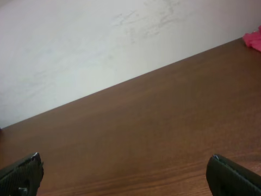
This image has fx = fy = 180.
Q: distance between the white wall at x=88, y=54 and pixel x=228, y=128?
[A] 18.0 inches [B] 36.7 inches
A

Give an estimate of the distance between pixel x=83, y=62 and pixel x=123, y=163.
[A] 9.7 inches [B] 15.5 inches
B

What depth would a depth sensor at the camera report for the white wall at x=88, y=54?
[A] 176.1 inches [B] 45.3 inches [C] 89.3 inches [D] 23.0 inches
D

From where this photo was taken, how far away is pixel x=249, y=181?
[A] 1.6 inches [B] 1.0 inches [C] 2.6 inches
C

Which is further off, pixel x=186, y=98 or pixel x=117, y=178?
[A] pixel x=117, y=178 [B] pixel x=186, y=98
B

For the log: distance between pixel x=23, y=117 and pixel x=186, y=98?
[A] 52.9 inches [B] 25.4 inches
B

